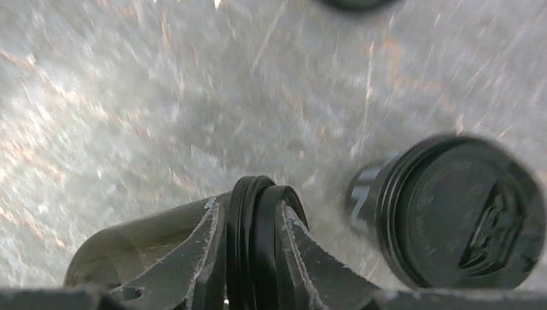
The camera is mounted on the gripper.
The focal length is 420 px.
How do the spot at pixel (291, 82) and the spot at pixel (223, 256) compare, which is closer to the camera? the spot at pixel (223, 256)
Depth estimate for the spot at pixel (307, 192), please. 30.0 cm
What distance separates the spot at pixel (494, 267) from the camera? 21.1 cm
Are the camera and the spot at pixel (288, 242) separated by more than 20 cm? no
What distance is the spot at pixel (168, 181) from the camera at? 28.0 cm
